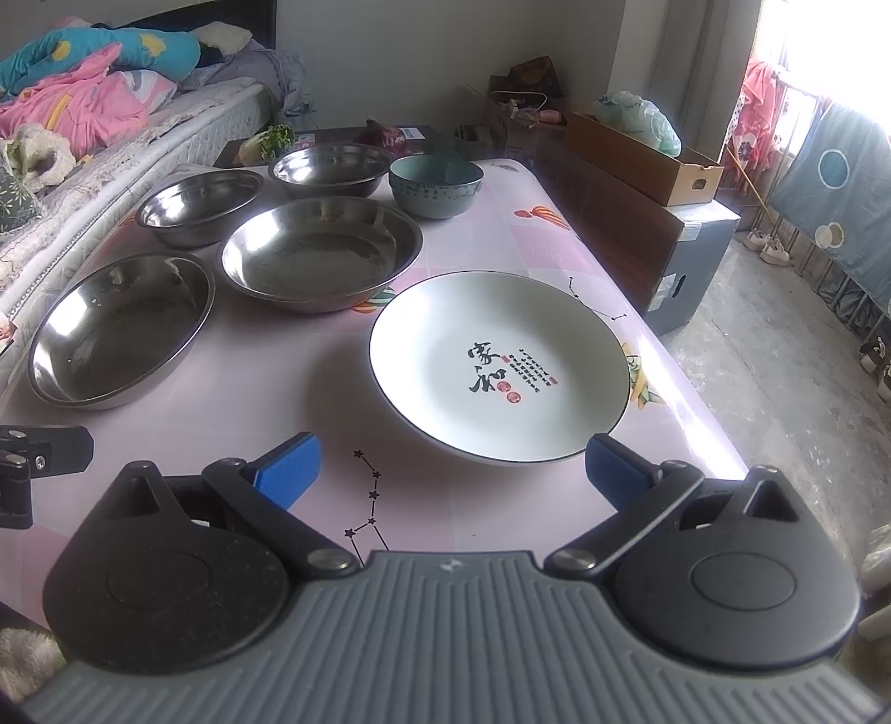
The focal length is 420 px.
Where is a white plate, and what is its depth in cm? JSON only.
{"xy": [499, 365], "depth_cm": 30.7}
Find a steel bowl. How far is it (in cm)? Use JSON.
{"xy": [311, 255], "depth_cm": 40.7}
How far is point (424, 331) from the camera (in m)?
0.317
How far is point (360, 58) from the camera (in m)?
1.572
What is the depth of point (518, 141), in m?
1.593
